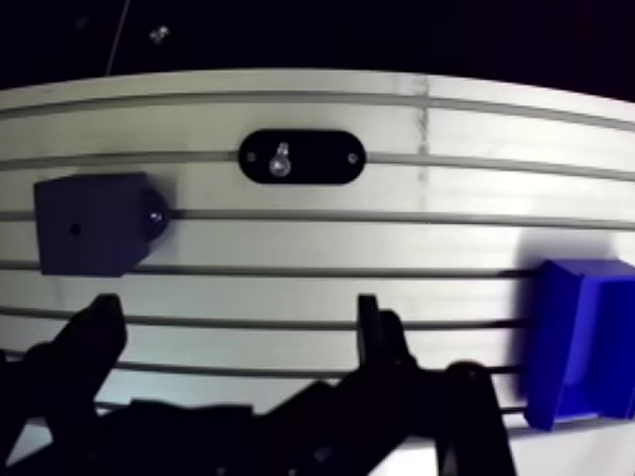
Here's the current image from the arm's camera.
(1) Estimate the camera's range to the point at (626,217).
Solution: about 41.6 centimeters
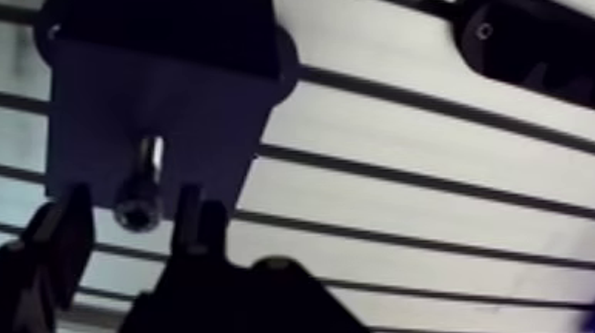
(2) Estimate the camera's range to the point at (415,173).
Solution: about 33.0 centimeters
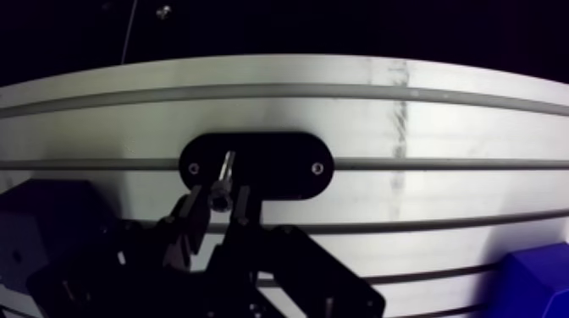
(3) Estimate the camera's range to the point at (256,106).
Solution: about 21.2 centimeters
